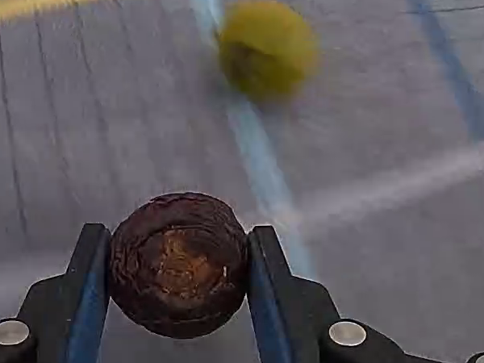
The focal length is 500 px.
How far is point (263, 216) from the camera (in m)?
0.17
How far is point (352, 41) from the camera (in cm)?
19.8
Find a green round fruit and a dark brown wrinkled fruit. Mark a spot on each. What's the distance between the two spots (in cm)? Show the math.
Green round fruit: pixel (267, 48), depth: about 16.0 cm
Dark brown wrinkled fruit: pixel (178, 264), depth: about 10.5 cm
Gap across the image: about 6.1 cm
Depth gap = 16.0 - 10.5 = 5.5 cm
Total distance = sqrt(gap across the image^2 + depth gap^2) = sqrt(6.1^2 + 5.5^2) = 8.2 cm
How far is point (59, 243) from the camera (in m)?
0.15
